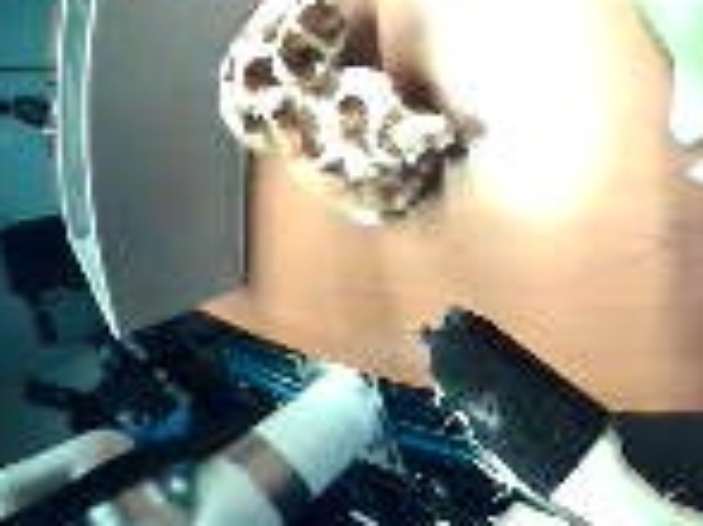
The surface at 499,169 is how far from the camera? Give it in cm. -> 20.6 cm.
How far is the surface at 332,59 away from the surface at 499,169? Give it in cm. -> 12.3 cm.
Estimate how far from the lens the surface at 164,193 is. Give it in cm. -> 32.6 cm.
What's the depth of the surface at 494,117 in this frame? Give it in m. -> 0.195 m.
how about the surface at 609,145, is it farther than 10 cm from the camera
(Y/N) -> Y.
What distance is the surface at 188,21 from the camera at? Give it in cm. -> 25.8 cm.
